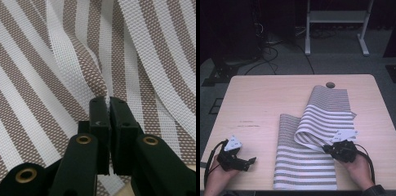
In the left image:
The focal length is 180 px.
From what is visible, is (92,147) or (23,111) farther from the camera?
(23,111)

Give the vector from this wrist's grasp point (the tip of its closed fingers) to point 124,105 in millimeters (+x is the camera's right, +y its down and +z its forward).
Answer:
(12, -2, -13)

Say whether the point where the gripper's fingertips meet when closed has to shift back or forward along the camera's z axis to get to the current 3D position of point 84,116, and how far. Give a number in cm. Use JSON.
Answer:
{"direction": "forward", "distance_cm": 3.5}

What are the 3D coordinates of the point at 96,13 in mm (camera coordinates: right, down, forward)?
(-1, -84, 175)

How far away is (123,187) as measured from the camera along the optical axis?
0.11 m

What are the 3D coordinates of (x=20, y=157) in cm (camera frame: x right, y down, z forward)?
(-5.5, 4.2, 12.3)

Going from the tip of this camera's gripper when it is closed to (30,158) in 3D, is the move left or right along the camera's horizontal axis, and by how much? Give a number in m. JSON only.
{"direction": "left", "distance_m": 0.050}

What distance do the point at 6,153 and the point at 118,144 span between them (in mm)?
103

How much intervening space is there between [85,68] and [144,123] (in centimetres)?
6.8

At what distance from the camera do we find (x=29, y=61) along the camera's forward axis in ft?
0.57

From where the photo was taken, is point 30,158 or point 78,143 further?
point 30,158

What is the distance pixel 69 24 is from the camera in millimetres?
176

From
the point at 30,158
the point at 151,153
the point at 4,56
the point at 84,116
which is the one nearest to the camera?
the point at 151,153

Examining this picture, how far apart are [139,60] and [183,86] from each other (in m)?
0.05

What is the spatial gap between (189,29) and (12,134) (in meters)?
0.19

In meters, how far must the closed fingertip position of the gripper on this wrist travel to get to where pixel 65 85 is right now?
0.06

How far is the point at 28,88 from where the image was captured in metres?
0.16

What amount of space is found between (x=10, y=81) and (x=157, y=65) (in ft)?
0.46

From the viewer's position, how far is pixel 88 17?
0.578 ft

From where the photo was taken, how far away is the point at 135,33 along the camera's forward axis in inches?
6.34

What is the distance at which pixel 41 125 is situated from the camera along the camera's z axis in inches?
5.88

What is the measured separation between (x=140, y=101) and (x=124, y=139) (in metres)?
0.09

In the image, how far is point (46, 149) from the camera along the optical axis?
126mm

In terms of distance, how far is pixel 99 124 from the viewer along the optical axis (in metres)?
0.08

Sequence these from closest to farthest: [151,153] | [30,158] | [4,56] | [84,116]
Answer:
1. [151,153]
2. [30,158]
3. [84,116]
4. [4,56]

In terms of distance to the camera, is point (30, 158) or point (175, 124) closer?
point (30, 158)

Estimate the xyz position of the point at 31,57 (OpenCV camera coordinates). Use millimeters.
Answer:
(-67, -41, 174)
